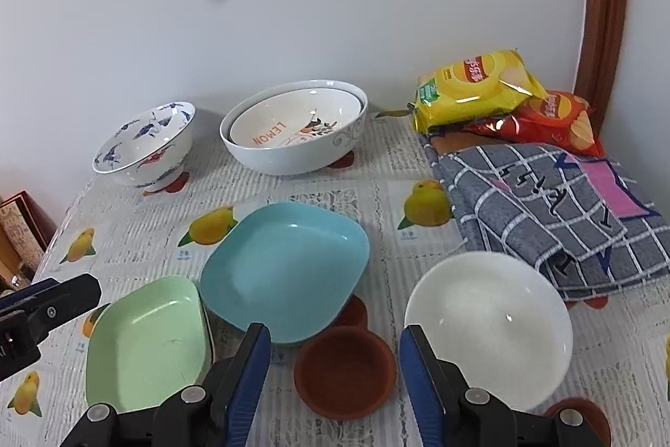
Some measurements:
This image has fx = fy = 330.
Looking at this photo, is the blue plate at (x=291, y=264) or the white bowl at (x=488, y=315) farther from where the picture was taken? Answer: The blue plate
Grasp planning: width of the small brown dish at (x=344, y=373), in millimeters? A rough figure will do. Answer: 71 mm
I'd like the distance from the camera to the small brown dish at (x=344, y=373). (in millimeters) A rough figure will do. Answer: 231 mm
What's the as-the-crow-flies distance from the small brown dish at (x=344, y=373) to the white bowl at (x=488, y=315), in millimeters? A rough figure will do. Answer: 118 mm
